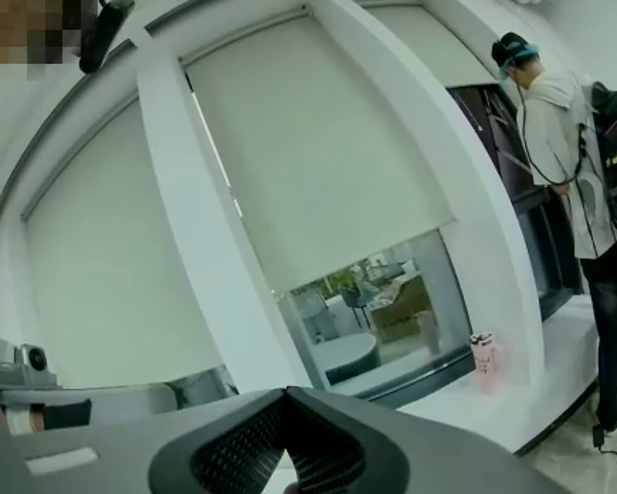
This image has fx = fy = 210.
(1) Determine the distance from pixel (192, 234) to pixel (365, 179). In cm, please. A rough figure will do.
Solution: 66
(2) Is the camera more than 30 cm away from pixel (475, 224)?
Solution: yes
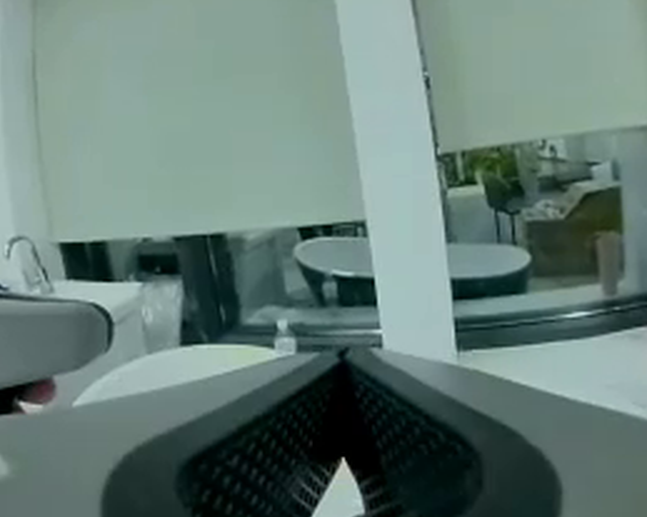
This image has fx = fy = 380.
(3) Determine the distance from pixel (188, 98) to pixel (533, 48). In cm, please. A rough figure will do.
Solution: 114
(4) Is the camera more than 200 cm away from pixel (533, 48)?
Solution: no
